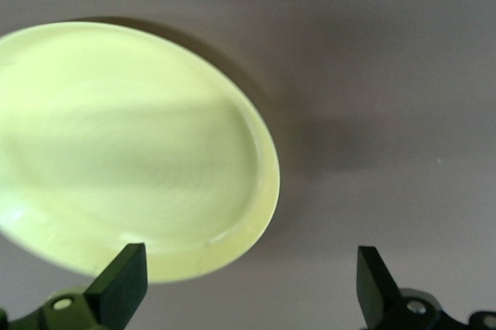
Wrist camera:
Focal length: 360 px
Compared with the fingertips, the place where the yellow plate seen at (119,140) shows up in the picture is higher.
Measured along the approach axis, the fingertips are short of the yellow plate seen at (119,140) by 5.6 cm.
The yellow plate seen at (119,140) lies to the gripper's left.
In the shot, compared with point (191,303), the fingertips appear higher.
